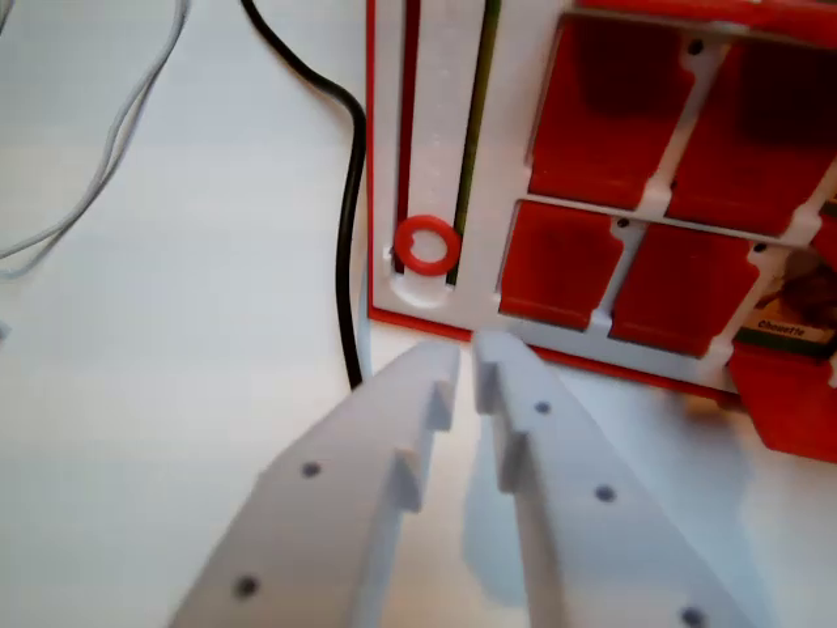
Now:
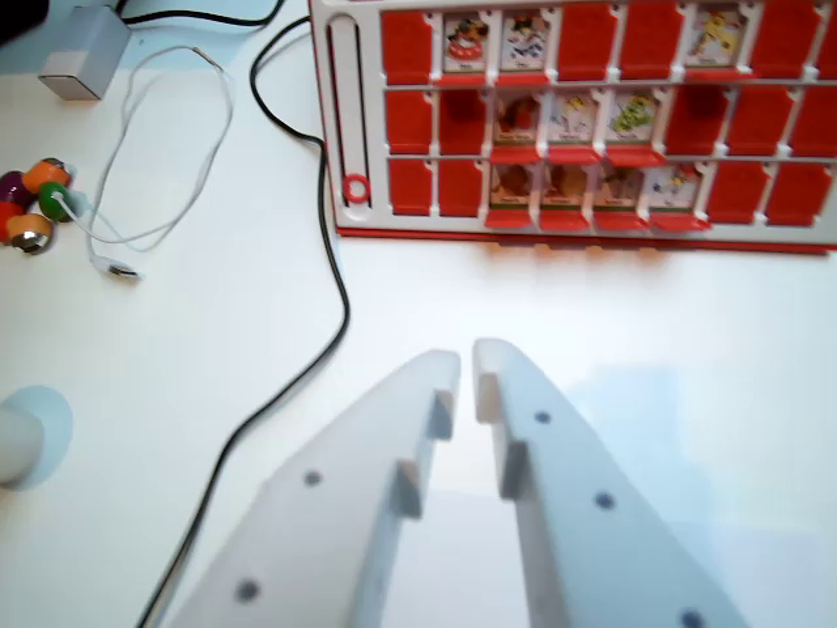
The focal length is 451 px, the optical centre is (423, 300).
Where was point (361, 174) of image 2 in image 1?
[444, 220]
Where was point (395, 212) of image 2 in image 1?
[503, 309]
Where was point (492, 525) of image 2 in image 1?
out of view
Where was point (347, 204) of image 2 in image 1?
[400, 271]
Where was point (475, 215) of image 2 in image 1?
[696, 353]
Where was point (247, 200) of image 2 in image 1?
[201, 204]
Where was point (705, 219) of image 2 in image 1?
out of view
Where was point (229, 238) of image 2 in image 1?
[160, 278]
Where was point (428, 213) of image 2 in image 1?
[582, 327]
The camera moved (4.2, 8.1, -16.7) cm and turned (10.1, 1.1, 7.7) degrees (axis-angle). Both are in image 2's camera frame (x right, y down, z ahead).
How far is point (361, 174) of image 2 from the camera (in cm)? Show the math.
Match in image 1: (444, 220)
Lens distortion: small
Without the rotation = (444, 220) rotated by (-10.1, -1.1, -7.7) degrees = (430, 299)
Disparity in y = 299 - 174 = 125 px
Pixels from centre = 299 - 300 = -1 px
Depth = (focal length * move down - pixels from centre * move ahead) / disparity = (451 * 8.1 - (-1) * (-16.7)) / 125 = (3653.1 - 16.7) / 125 = 3636.4 / 125 = 29.1 cm
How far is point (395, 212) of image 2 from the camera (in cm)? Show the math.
Match in image 1: (503, 309)
Lens distortion: small
Without the rotation = (503, 309) rotated by (-10.1, -1.1, -7.7) degrees = (501, 379)
Disparity in y = 379 - 212 = 167 px
Pixels from centre = 379 - 300 = 79 px
Depth = (focal length * move down - pixels from centre * move ahead) / disparity = (451 * 8.1 - 79 * (-16.7)) / 167 = (3653.1 - (-1319.3)) / 167 = 4972.4 / 167 = 29.8 cm
